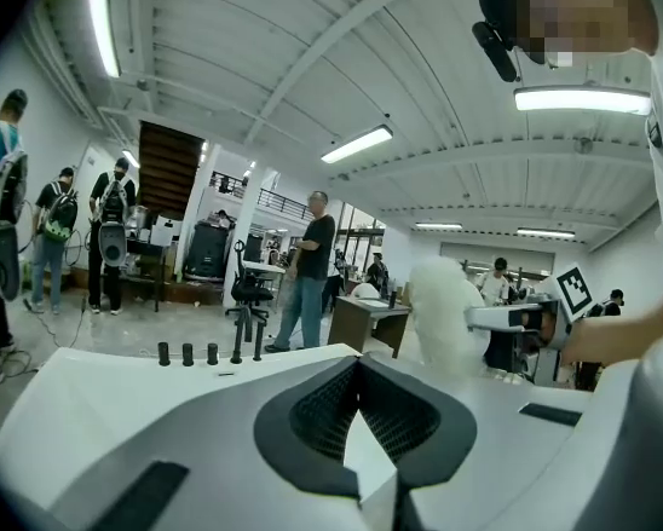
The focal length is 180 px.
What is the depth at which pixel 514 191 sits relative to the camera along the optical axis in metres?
2.050

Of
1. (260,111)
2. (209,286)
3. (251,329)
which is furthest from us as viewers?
(209,286)

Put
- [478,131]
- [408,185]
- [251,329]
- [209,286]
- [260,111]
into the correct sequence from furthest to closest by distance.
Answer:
1. [408,185]
2. [209,286]
3. [260,111]
4. [478,131]
5. [251,329]

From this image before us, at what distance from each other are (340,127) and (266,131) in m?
1.226

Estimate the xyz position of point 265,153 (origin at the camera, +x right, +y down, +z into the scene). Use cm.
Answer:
(-120.4, -198.5, 293.4)

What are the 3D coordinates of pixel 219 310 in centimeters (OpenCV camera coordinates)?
(-175.6, 68.2, 264.1)

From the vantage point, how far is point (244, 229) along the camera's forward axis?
2913mm

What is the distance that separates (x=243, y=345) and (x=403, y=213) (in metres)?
4.583

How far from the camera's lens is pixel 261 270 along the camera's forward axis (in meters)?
2.977

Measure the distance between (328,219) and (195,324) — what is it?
81.08 inches

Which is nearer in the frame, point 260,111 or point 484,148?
point 484,148

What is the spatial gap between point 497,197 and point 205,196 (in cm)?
605.7

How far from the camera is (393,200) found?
414.3 centimetres

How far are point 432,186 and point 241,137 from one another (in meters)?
3.474

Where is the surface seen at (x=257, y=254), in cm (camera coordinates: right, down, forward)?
(-148.4, -21.9, 357.9)

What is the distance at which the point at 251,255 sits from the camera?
3421 mm

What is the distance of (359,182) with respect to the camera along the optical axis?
3292 mm

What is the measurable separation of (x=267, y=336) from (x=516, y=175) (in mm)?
4113

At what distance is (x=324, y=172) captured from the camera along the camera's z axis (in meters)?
3.631

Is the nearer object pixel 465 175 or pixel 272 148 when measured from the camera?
pixel 465 175

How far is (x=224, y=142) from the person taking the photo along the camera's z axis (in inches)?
98.20

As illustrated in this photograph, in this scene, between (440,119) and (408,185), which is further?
(408,185)

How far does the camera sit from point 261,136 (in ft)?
8.698
